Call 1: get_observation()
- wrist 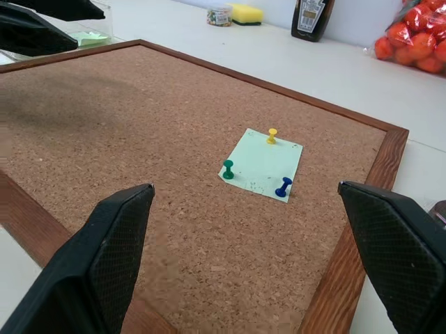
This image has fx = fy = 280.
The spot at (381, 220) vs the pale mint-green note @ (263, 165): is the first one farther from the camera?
No
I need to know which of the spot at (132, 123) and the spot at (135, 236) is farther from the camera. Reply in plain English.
Looks like the spot at (132, 123).
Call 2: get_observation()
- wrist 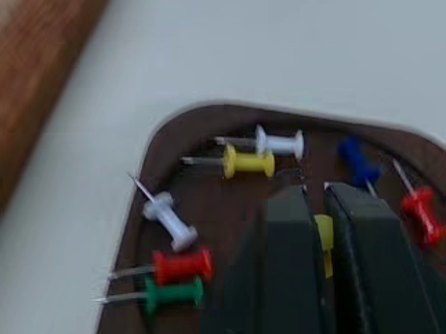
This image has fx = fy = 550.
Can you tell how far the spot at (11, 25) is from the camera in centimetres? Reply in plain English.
Close to 16.8 centimeters.
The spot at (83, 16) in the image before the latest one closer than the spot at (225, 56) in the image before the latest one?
Yes
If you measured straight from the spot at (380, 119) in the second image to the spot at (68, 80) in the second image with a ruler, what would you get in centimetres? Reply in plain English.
It's about 10.4 centimeters.
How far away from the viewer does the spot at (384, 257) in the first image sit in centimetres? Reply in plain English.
Around 7.5 centimeters.
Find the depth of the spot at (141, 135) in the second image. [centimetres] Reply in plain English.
It's 16.7 centimeters away.
